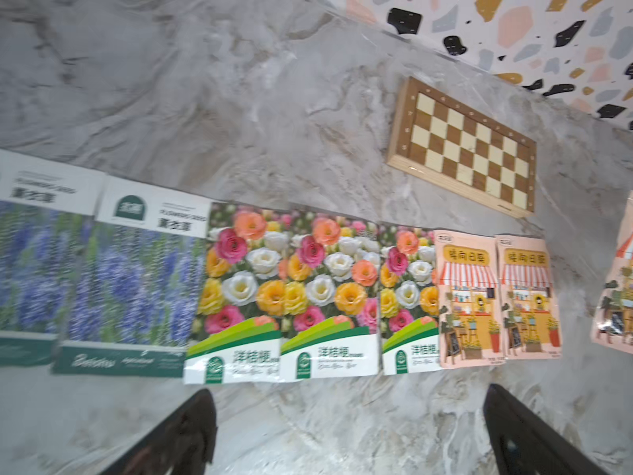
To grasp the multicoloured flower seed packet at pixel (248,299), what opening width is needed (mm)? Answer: 105
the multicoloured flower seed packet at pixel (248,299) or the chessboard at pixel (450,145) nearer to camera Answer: multicoloured flower seed packet
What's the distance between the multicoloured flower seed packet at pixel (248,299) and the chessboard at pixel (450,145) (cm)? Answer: 32.6
